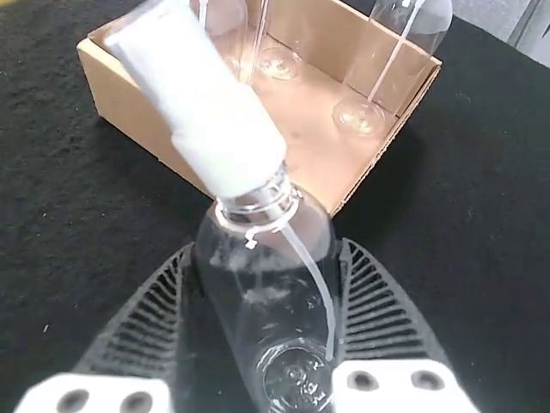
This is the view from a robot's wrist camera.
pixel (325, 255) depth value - 121 mm
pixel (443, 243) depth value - 232 mm
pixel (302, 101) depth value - 274 mm
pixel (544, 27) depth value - 536 mm
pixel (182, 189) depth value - 223 mm
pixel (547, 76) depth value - 341 mm
